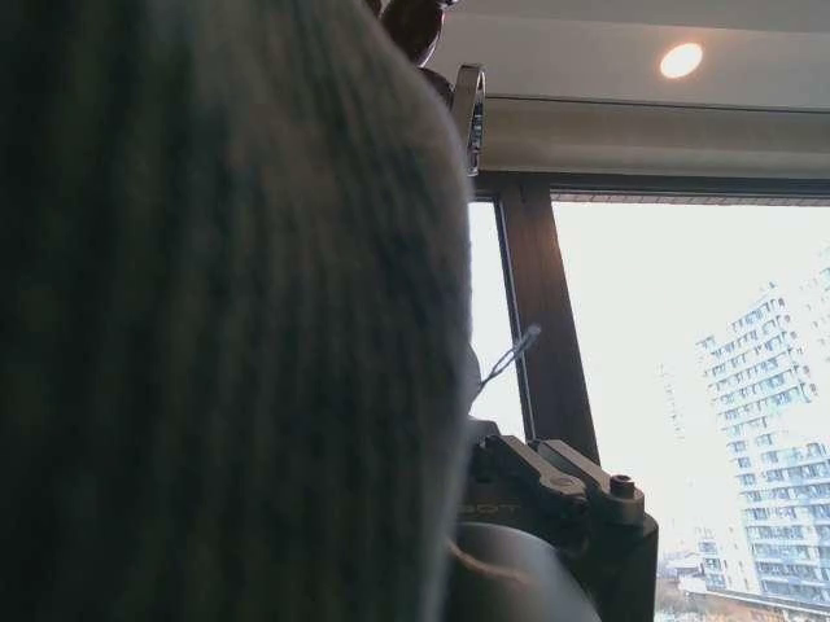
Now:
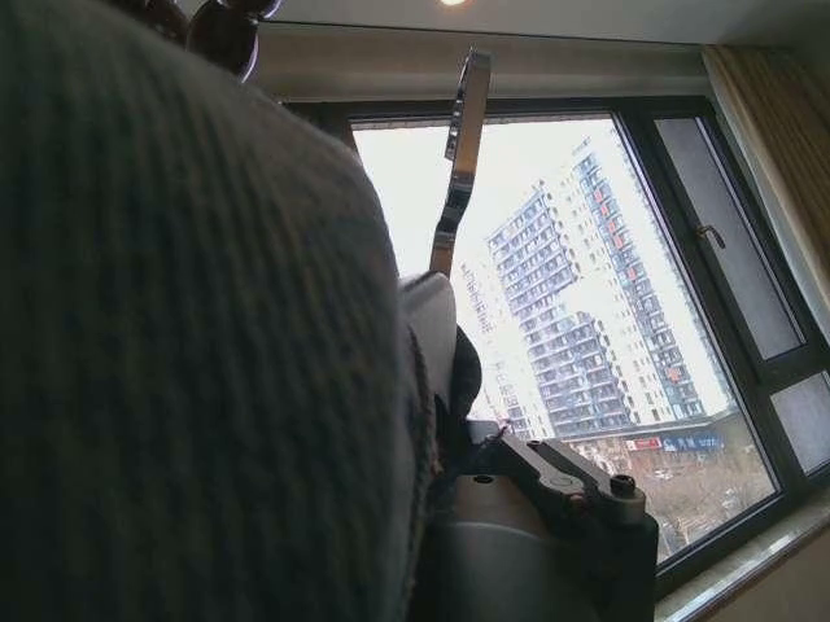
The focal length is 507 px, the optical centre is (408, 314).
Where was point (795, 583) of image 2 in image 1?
out of view
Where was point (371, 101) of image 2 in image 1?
[575, 174]
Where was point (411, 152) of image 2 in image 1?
[611, 226]
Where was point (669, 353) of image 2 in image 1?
out of view
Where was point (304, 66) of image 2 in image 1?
[511, 137]
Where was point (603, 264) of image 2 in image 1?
out of view
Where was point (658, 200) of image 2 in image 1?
out of view
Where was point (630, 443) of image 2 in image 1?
out of view
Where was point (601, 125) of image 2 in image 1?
out of view
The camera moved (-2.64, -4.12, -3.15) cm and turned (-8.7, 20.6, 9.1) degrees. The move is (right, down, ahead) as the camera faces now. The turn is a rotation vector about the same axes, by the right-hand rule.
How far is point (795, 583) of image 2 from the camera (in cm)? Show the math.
In image 1: out of view, so can't triangulate
Depth by eye ≈ 142.1 cm
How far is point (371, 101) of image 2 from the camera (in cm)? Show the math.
In image 1: (575, 174)
Lens distortion: small
Corrected for the turn = (575, 174) rotated by (8.7, -20.6, -9.1) degrees = (361, 84)
Parallax in y = 84 - 101 = -17 px
Pixels from centre = 84 - 314 = -230 px
Depth = (focal length · move down - pixels from centre · move ahead) / parallax = (507 · (-4.12) - (-230) · (-3.15)) / (-17) = (-2088.84 - 724.5) / (-17) = -2813.34 / (-17) = 165.5 cm
